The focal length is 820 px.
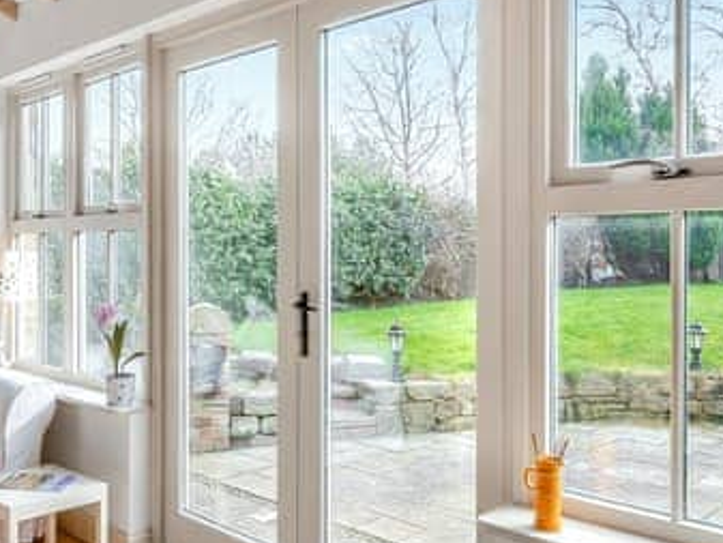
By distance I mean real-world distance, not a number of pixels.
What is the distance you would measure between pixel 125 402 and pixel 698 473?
7.54 ft

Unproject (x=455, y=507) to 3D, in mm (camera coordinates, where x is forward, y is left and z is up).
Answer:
(2482, -270, -699)

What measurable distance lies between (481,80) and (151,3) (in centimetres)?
159

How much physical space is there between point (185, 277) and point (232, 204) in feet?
1.42

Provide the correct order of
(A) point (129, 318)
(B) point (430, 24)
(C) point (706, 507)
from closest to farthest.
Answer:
(C) point (706, 507) → (B) point (430, 24) → (A) point (129, 318)

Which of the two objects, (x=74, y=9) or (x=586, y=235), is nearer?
(x=586, y=235)

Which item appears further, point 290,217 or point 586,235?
point 290,217

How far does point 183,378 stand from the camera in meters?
3.39

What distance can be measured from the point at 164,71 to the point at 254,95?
611mm

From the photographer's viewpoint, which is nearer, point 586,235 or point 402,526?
point 586,235

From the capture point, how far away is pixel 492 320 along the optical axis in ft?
7.69

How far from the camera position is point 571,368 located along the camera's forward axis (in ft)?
7.39

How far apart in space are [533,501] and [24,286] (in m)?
3.31

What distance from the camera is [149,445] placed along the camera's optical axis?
345cm

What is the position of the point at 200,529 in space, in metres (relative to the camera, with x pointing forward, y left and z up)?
(3.25, 0.65, -1.04)

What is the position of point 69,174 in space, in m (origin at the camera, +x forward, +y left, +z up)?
(4.15, 1.54, 0.51)

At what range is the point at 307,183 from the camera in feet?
9.30

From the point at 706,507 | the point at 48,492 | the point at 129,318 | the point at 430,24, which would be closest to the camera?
the point at 706,507

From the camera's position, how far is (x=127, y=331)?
3.71 metres

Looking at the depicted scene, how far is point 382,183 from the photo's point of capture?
2.66m

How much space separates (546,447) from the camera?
7.42 ft

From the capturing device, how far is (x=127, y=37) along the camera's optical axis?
3510 mm

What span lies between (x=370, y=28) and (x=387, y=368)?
1.11 m
